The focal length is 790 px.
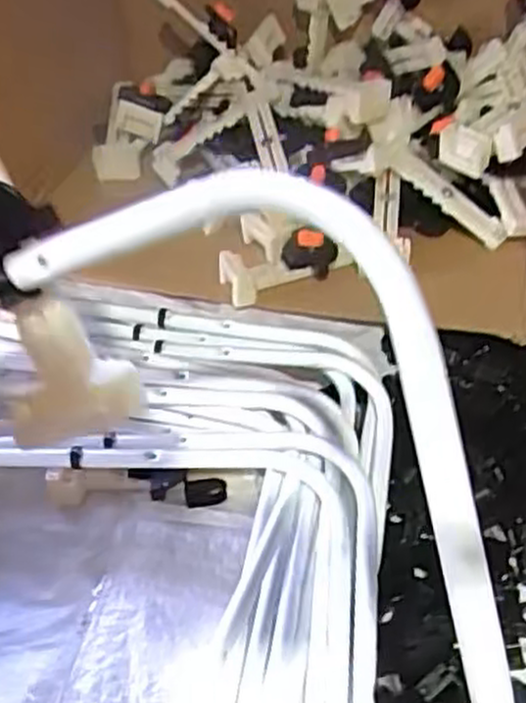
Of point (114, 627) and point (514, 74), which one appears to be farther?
point (514, 74)

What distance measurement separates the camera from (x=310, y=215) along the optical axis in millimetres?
297

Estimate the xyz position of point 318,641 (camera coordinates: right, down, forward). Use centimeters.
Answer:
(4.2, 22.1, 57.6)

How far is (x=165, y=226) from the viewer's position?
33.1 centimetres

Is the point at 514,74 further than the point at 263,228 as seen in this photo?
Yes

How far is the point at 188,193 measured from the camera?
321mm

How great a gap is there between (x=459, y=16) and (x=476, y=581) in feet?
3.871

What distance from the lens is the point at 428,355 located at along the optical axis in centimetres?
28.8

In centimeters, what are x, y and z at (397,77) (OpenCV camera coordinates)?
(19.2, -38.3, 116.6)

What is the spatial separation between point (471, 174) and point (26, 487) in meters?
0.668

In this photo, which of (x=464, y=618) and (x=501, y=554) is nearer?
(x=464, y=618)

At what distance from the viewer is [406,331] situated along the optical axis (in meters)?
0.290

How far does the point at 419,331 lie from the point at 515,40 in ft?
3.337

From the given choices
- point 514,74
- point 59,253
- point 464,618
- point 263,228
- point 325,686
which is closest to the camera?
point 464,618

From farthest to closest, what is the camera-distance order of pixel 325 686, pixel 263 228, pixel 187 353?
1. pixel 263 228
2. pixel 187 353
3. pixel 325 686

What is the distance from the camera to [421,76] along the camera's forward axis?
1155mm

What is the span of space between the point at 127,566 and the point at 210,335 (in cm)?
24.8

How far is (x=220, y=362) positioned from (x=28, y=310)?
396 millimetres

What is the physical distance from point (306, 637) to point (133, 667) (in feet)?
0.511

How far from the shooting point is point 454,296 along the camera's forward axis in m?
0.986

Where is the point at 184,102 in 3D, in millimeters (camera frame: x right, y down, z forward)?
(-113, -362, 1232)

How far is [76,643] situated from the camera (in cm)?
65.4

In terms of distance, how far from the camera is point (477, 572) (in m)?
0.276
